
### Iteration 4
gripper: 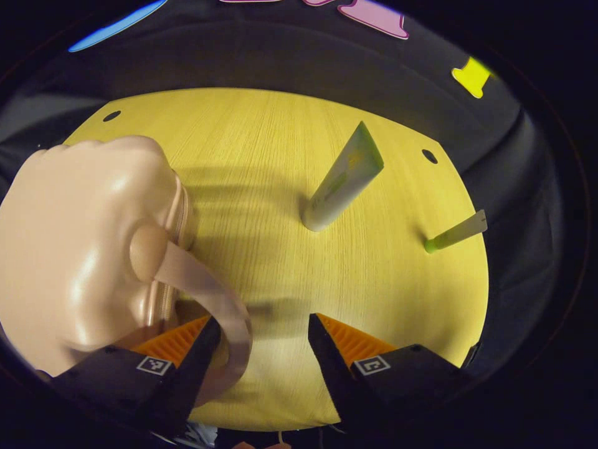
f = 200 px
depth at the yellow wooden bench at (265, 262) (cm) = 21.2
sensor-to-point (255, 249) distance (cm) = 21.6
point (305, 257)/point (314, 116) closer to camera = point (305, 257)

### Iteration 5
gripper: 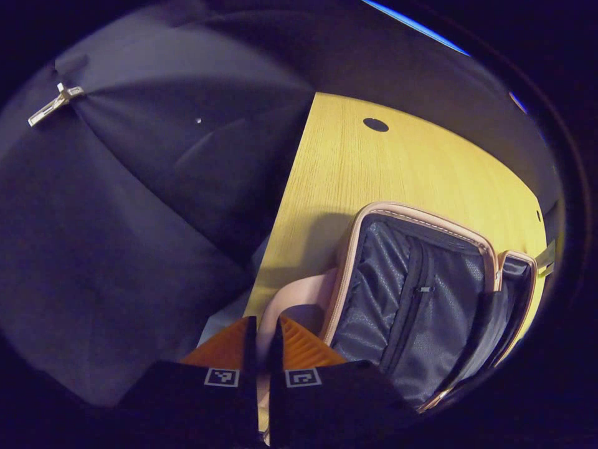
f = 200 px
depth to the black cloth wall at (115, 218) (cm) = 22.3

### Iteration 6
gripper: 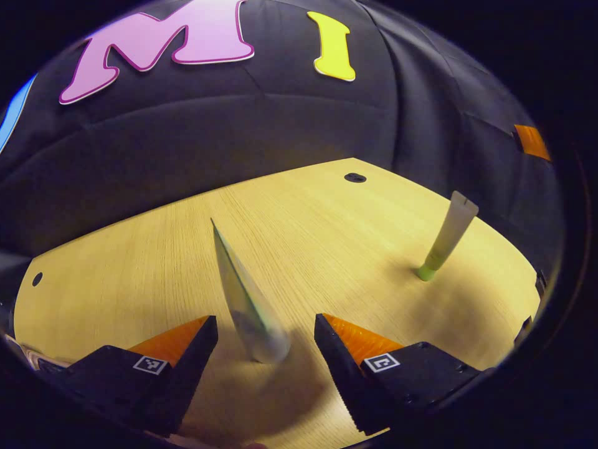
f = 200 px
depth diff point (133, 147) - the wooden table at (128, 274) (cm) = 4.0
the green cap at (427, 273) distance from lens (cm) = 20.6
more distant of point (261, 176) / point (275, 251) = point (261, 176)
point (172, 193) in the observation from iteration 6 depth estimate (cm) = 35.2
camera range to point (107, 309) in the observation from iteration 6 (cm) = 14.3
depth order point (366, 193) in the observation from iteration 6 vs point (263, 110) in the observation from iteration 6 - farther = point (366, 193) in the observation from iteration 6
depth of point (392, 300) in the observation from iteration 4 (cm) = 22.9
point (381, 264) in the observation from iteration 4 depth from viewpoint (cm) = 24.7
